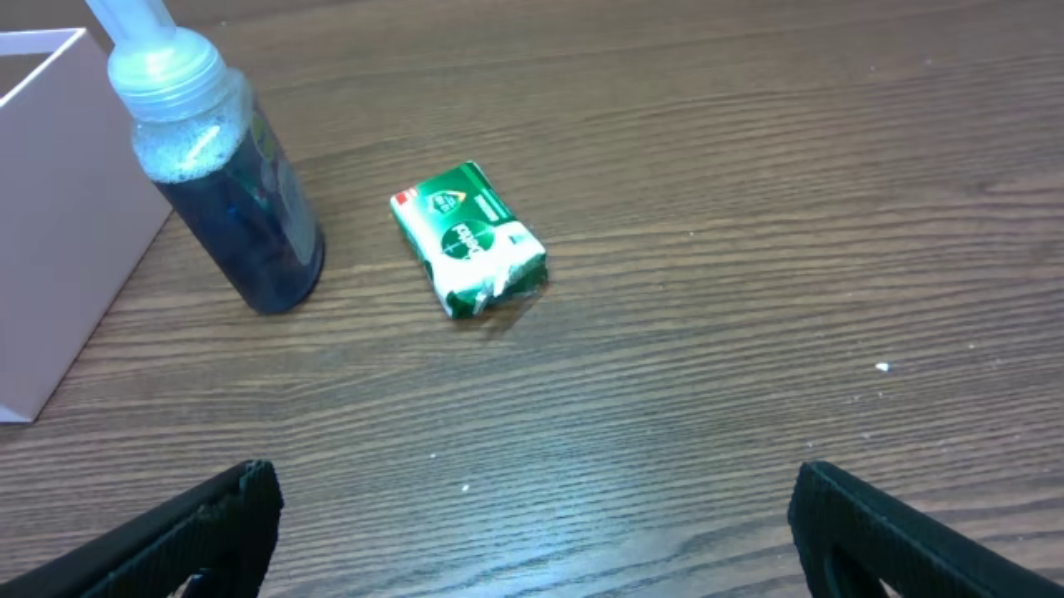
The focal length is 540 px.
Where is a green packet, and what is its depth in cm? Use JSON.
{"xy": [482, 254], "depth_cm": 26.4}
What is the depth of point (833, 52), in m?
0.41
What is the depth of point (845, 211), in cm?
30.4
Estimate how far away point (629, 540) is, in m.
0.20
